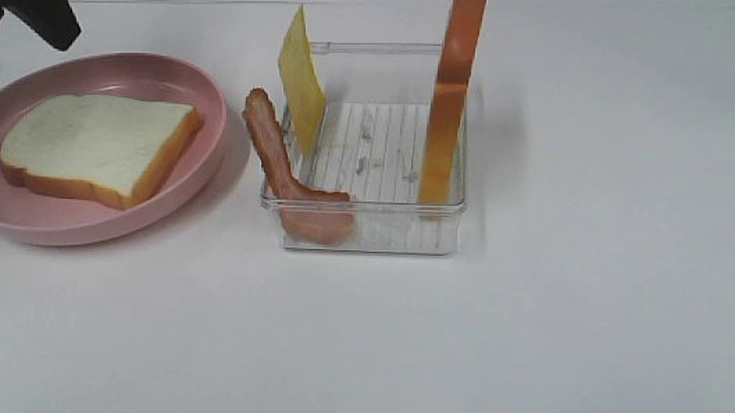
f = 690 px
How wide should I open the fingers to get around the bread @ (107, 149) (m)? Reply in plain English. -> The span of the bread @ (107, 149) from edge to edge is 0.130 m.
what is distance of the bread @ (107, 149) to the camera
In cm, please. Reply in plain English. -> Measured from the camera, the bread @ (107, 149) is 51.3 cm away.
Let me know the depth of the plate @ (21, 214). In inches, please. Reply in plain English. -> In this image, the depth of the plate @ (21, 214) is roughly 19.7 in.
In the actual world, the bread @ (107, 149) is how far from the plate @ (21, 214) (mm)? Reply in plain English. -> From the bread @ (107, 149) to the plate @ (21, 214) it is 76 mm.
